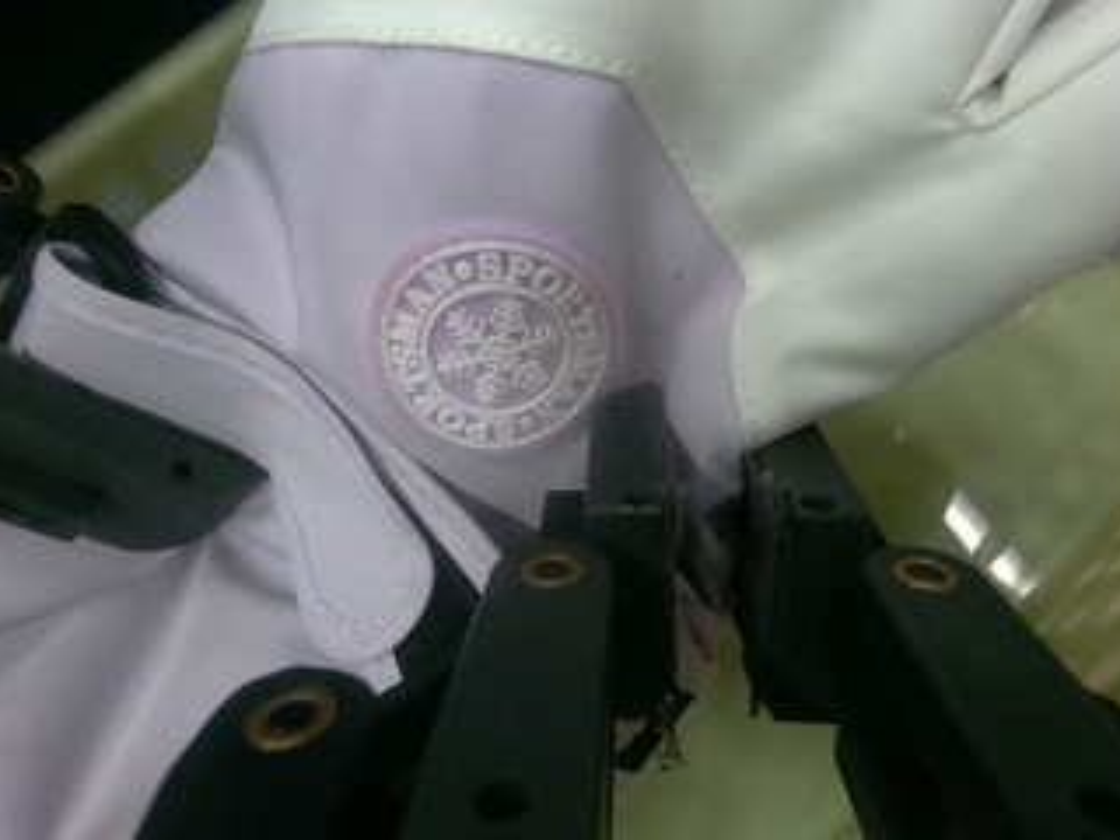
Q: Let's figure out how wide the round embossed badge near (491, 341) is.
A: Approximately 0.027 m.
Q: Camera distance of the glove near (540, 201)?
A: Approximately 0.080 m.
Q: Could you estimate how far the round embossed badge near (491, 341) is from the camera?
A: Approximately 0.086 m.
